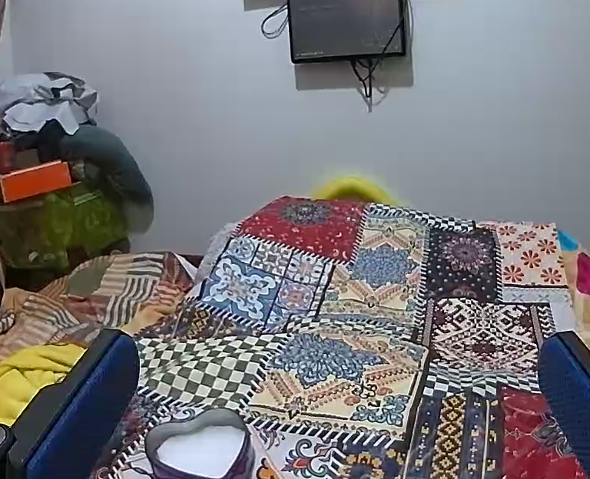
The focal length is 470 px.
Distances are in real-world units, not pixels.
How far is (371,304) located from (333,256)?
15.2 cm

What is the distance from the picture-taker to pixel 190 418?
1.534ft

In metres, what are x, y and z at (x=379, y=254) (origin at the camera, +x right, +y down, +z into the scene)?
(0.162, 0.030, 0.908)

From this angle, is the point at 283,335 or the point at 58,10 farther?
the point at 58,10

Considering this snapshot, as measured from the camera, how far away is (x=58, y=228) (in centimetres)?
162.3

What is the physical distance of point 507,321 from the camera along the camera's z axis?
0.719m

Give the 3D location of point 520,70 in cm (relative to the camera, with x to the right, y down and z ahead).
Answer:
(74.2, -55.5, 137.0)

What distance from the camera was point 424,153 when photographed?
1579mm

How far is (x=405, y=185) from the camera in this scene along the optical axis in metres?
1.641

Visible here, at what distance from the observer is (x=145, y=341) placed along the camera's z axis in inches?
25.67

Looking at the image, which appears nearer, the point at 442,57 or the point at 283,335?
the point at 283,335

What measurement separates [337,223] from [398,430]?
60.8 centimetres

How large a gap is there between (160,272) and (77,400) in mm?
1223

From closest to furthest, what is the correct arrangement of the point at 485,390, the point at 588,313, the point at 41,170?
the point at 485,390
the point at 588,313
the point at 41,170

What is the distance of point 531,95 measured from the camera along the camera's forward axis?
1388mm

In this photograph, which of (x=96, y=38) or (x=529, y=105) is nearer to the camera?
(x=529, y=105)

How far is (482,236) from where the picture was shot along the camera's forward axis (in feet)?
3.051

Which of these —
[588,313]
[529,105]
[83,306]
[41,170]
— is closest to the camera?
[588,313]

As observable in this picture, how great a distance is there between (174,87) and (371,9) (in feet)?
2.738

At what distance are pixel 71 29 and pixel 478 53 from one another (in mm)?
1721

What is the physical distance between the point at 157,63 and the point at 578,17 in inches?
62.42

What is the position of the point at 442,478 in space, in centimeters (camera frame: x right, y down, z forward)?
(12.8, 21.8, 37.4)

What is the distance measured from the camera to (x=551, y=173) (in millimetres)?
1455
